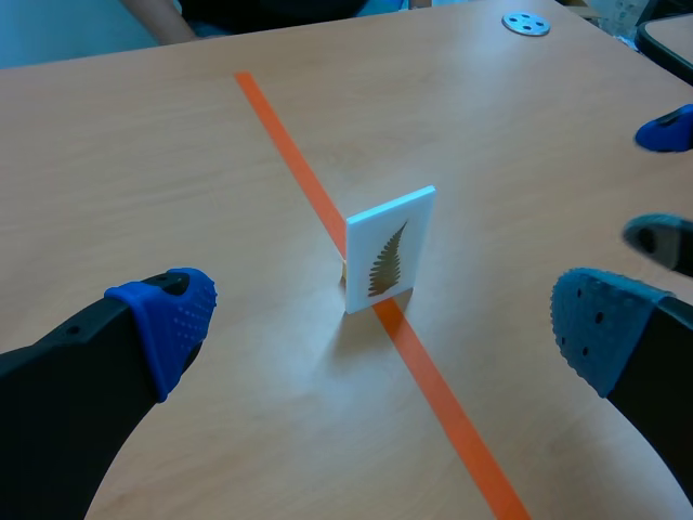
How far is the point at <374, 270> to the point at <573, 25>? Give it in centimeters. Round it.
About 57 cm, straight-line.

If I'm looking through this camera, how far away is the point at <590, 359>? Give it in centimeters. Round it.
Estimated at 9 cm.

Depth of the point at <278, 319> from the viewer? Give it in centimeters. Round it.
Its depth is about 32 cm.

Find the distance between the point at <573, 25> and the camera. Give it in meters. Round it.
0.61 m, roughly.

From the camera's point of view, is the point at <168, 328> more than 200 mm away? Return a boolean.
false

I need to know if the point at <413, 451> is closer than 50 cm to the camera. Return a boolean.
true

